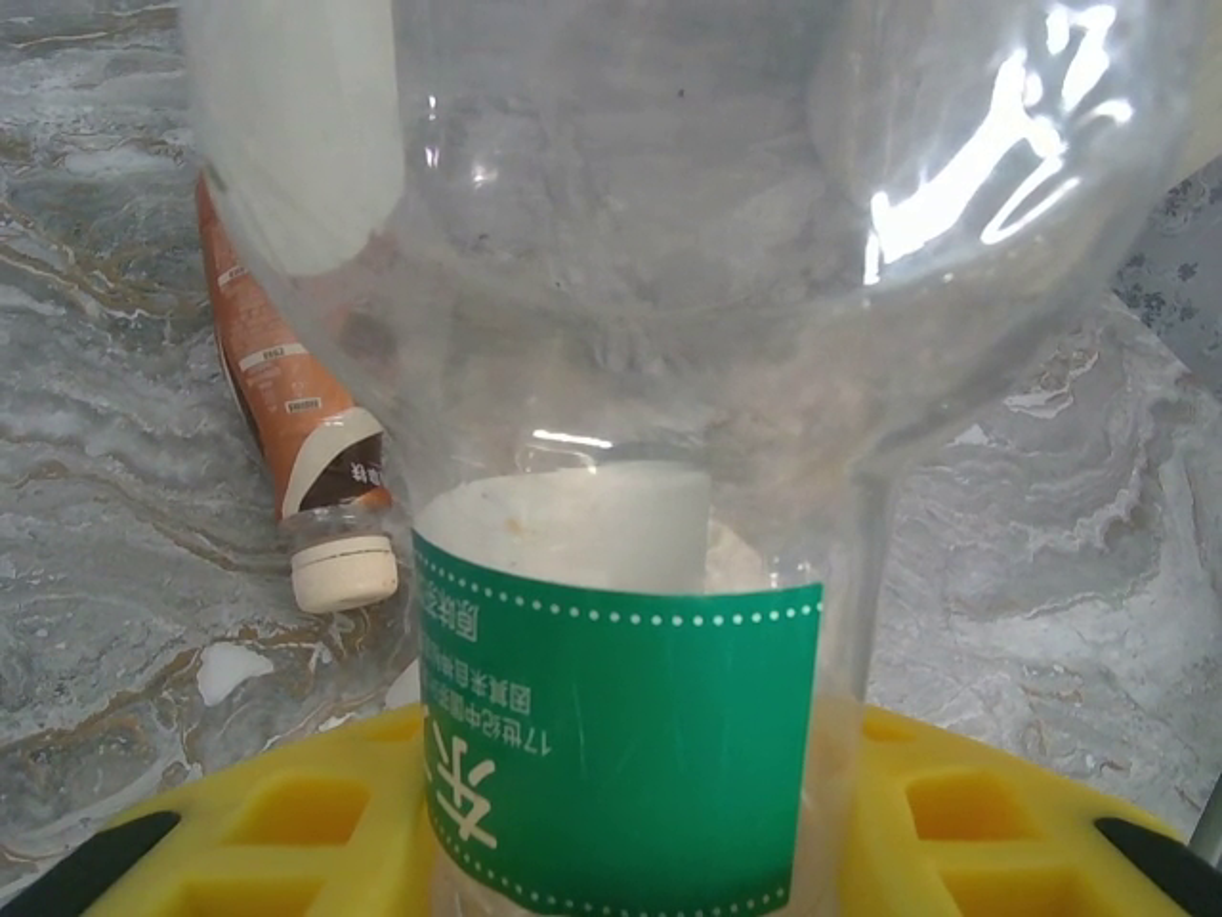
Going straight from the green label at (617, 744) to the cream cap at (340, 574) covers 0.21 m.
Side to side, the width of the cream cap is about 0.02 m.
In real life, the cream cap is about 0.03 m long.
